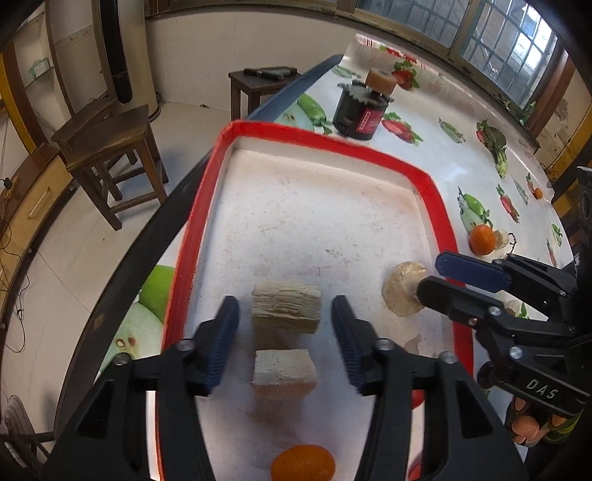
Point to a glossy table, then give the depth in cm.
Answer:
(444,155), 28.4 cm

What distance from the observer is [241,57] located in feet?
3.524

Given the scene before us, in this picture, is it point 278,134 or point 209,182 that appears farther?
point 278,134

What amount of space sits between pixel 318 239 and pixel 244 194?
66mm

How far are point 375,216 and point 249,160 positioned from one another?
0.119 meters

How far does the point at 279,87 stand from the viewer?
886 mm

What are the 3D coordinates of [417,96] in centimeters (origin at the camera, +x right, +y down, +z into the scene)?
(31.1, -34.3, 38.5)

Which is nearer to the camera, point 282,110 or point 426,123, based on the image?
point 282,110

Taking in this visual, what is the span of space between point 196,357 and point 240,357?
5.2cm

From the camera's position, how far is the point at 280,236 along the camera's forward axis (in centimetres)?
16.0

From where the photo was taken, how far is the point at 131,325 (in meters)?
0.111

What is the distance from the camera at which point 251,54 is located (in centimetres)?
104.5

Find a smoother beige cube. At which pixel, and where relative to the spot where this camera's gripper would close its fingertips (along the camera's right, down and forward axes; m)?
[285, 372], offset (0.001, 0.027, -0.035)

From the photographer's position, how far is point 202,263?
141 mm

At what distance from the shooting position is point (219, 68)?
3.854ft

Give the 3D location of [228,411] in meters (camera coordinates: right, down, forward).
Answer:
(-0.033, 0.099, 0.104)

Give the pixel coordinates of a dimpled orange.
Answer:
(303, 464)

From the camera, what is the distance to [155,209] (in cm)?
102.0

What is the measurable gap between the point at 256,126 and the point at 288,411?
0.679ft

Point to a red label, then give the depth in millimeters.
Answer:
(370, 121), 227 millimeters

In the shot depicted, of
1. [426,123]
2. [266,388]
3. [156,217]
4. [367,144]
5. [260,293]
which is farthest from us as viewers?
[426,123]
